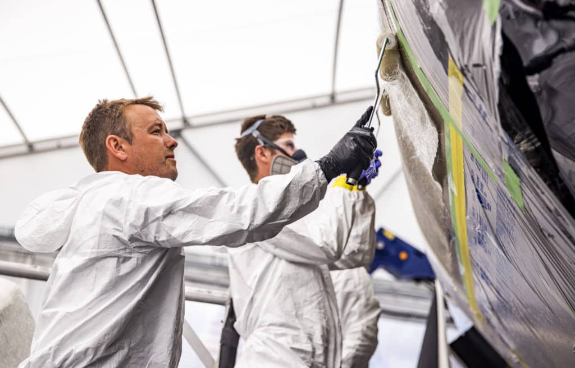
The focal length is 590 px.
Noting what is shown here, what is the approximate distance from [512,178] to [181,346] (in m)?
0.95

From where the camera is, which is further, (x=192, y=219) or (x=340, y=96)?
(x=340, y=96)

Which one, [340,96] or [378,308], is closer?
[378,308]

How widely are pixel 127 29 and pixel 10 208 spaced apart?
220 cm

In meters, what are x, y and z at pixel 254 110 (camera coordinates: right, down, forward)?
(-0.36, -0.82, 6.56)

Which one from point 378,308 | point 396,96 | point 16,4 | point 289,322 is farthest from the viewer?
point 16,4

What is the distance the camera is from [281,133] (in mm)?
2471

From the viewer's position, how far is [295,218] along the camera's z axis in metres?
1.30

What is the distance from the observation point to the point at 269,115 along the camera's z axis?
8.41ft

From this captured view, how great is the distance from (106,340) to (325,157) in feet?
2.14

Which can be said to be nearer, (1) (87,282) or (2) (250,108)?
(1) (87,282)

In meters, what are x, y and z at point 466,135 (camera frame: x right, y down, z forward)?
(0.37, -0.10, 1.21)

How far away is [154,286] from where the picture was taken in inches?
58.6

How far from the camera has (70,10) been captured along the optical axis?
5.13 meters

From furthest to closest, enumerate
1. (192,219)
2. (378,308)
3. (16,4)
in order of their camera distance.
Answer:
(16,4)
(378,308)
(192,219)

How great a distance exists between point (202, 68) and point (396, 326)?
11.3 feet

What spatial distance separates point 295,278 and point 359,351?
41.6 inches

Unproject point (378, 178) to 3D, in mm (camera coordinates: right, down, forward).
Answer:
(1024, -57, 6680)

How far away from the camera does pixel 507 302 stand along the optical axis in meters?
2.11

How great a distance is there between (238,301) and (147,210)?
3.06 ft

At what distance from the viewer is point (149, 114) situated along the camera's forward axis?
169 centimetres

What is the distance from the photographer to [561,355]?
1903 millimetres

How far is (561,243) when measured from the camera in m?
1.10
